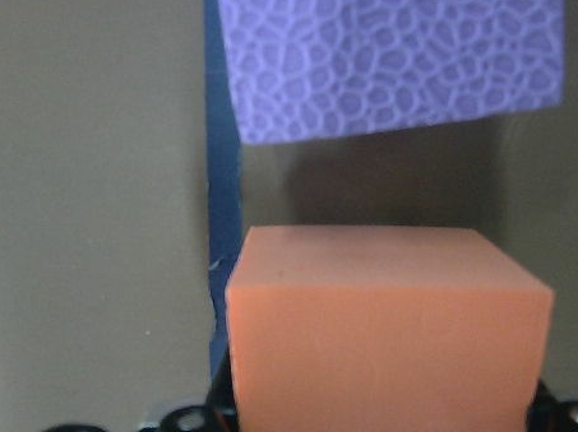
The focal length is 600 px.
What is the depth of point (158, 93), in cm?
16.6
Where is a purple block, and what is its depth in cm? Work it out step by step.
Position in the image: (370, 21)
Edge pixels: (223, 28), (562, 28)
Apparent size = 562 − 223 = 339 px
Physical size ≈ 5.8 cm
Depth = focal length × physical size ÷ apparent size = 600 × 5.8 ÷ 339 = 10.3 cm
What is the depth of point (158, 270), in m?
0.180
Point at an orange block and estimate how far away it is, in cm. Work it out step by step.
Position in the image: (387, 344)
Edge pixels: (234, 375), (537, 375)
Apparent size = 537 − 234 = 303 px
Physical size ≈ 5.8 cm
Depth = focal length × physical size ÷ apparent size = 600 × 5.8 ÷ 303 = 11.5 cm
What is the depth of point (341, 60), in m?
0.103
